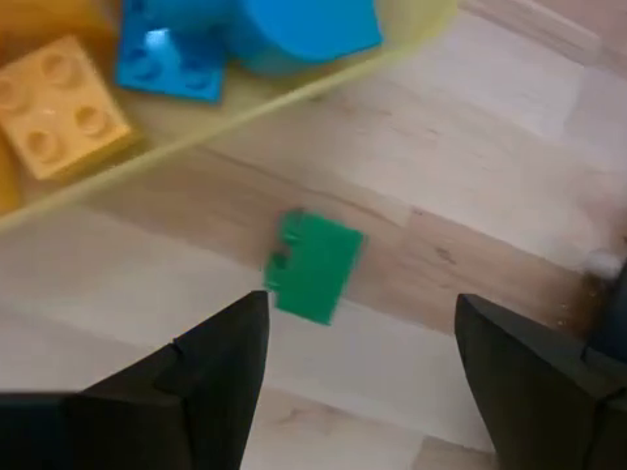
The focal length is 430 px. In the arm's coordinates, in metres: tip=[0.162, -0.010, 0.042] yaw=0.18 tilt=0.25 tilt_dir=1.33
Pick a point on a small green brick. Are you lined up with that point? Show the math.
Small green brick: pixel (314, 266)
Spot straight below the gripper: (349, 285)
Gap right in the image ≈ -0.011 m
Gap up in the image ≈ 0.006 m
Image right, in the arm's axes = (cos(yaw), sin(yaw)) = (cos(0.18), sin(0.18)) = (0.984, 0.179)
Image up, in the arm's axes = (-sin(yaw), cos(yaw)) = (-0.179, 0.984)
Move = gap right × image right + gap up × image up = -0.011 × (0.984, 0.179) + 0.006 × (-0.179, 0.984) = (-0.012, 0.004) m
Goal = tip + move = (0.162, -0.010) + (-0.012, 0.004) = (0.150, -0.006) m
Length of the move = √((-0.012)² + 0.004²) = 0.013 m
Lined up (within 0.02 m)? 0.013 < 0.02, so yes
